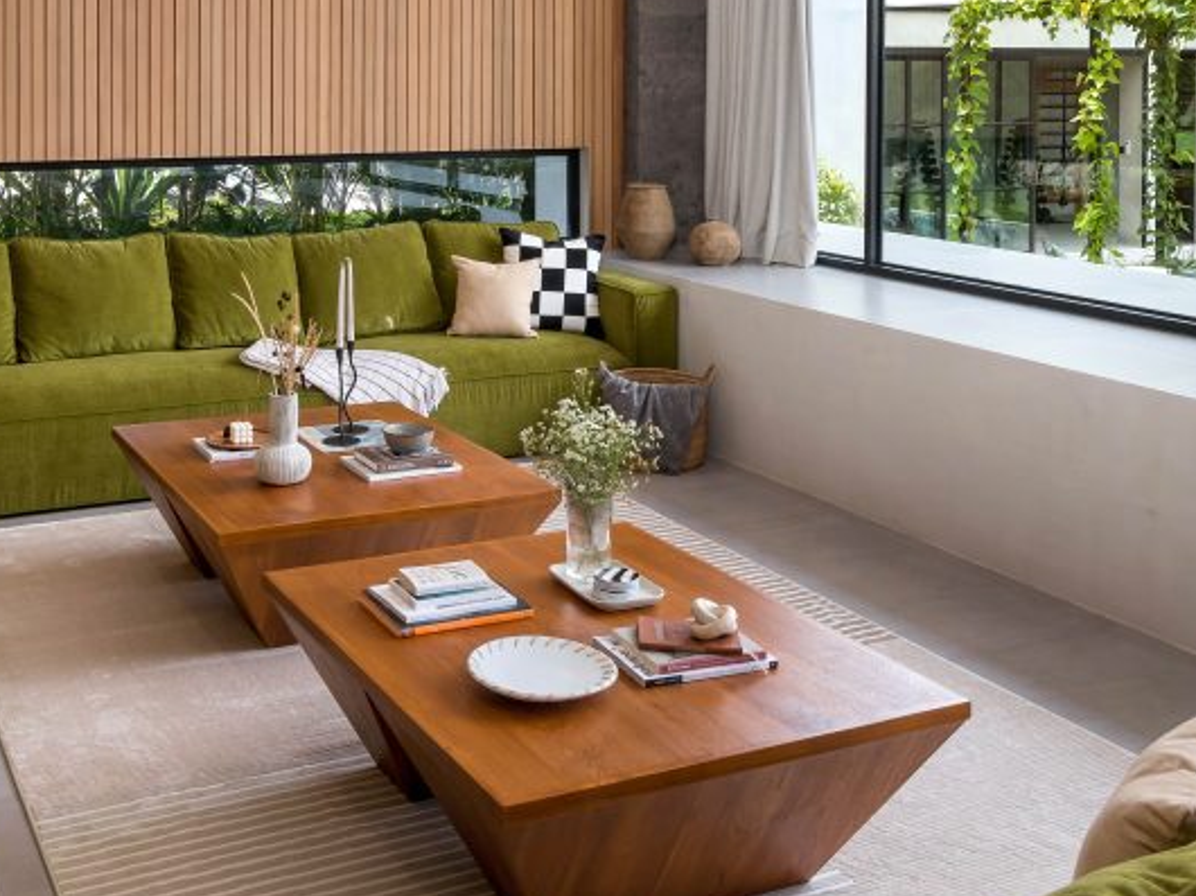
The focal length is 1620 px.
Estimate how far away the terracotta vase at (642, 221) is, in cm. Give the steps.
Opposite edges: (646, 181), (646, 260)
True size ≈ 32.5 cm
Size in the image = 260 - 181 = 79 px
Distance from the camera = focal length * true size / size in the image = 1620 * 32.5 / 79 = 666.5 cm
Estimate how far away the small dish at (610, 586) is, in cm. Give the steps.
Opposite edges: (559, 583), (661, 587)
True size ≈ 19.9 cm
Size in the image = sqrt((661 - 559)^2 + (587 - 583)^2) = 102 px
Distance from the camera = focal length * true size / size in the image = 1620 * 19.9 / 102 = 316.1 cm
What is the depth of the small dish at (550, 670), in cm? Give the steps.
Opposite edges: (466, 669), (618, 669)
True size ≈ 25.8 cm
Size in the image = 618 - 466 = 152 px
Distance from the camera = focal length * true size / size in the image = 1620 * 25.8 / 152 = 275.0 cm
